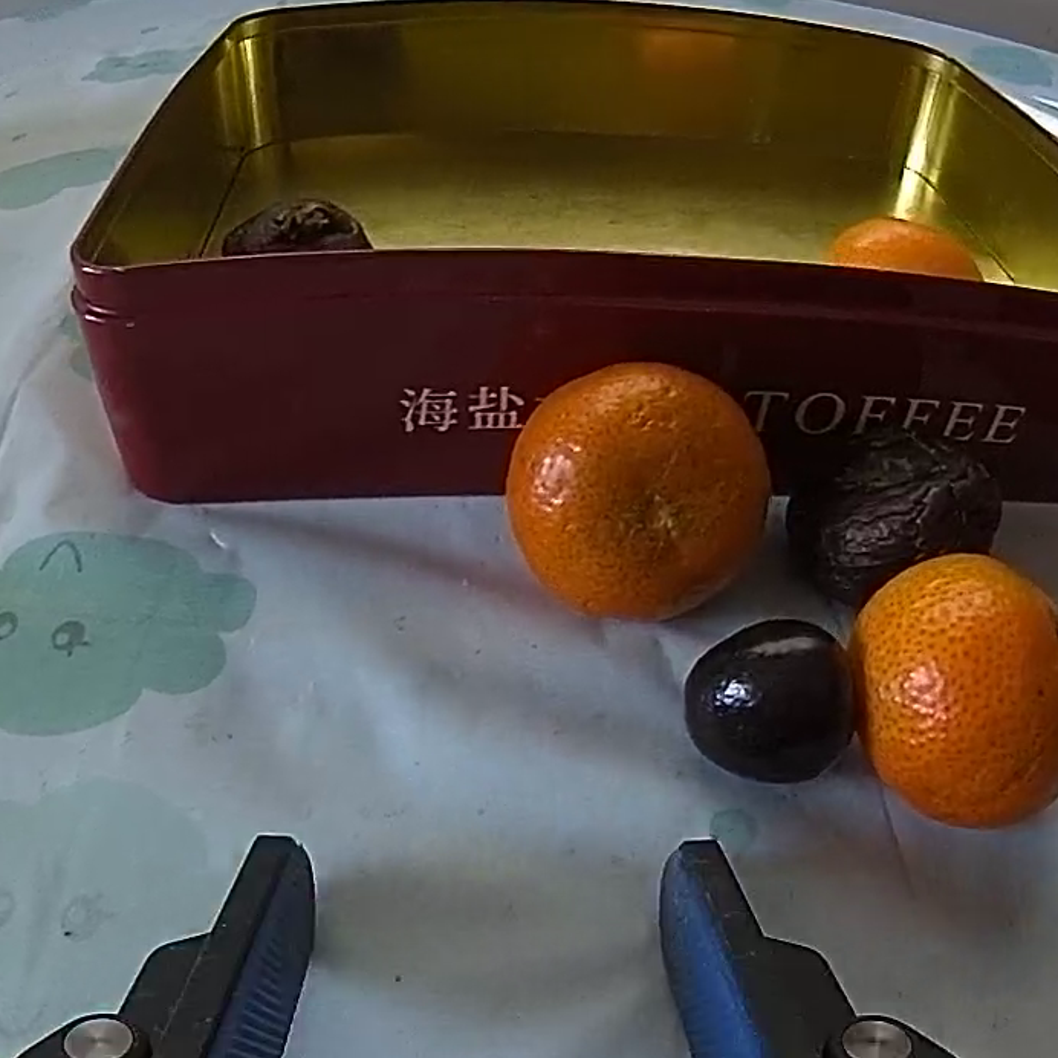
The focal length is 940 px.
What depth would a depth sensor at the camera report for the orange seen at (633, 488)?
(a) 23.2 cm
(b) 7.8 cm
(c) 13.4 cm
c
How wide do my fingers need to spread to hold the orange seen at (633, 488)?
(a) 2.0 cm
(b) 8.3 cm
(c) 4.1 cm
c
